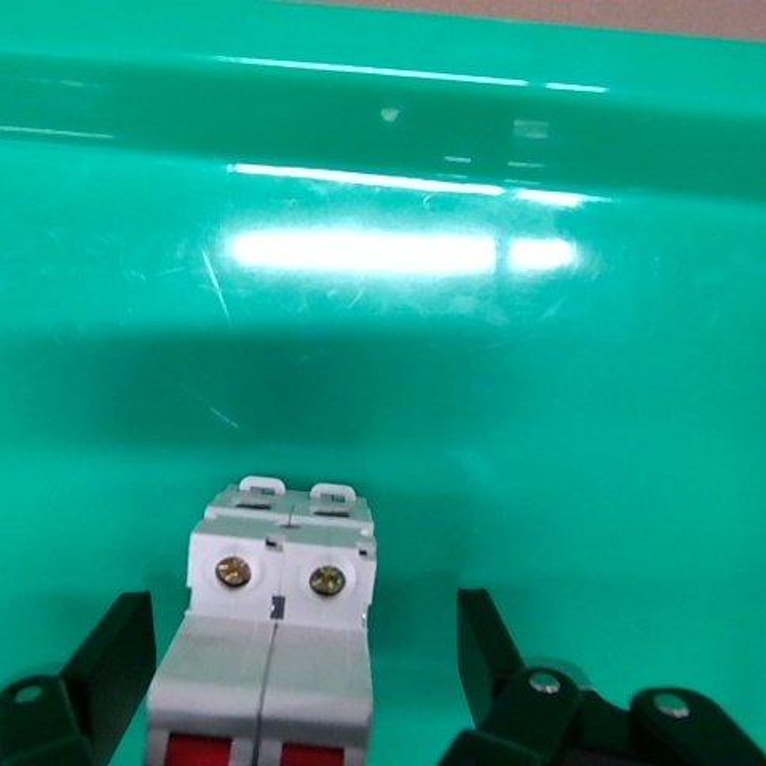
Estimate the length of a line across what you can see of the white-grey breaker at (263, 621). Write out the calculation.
True size ≈ 3.5 cm
Endpoints: (182, 620), (367, 624)
Apparent size = √((367 - 182)² + (624 - 620)²) = 185 px
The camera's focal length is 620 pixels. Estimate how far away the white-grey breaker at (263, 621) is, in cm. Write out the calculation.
Depth = focal length × true size / apparent size = 620 × 3.5 / 185 = 11.7 cm
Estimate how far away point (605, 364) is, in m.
0.155
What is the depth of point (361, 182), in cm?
14.9
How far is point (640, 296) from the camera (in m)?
0.153
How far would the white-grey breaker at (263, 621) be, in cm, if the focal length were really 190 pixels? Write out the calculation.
Depth = focal length × true size / apparent size = 190 × 3.5 / 185 = 3.6 cm
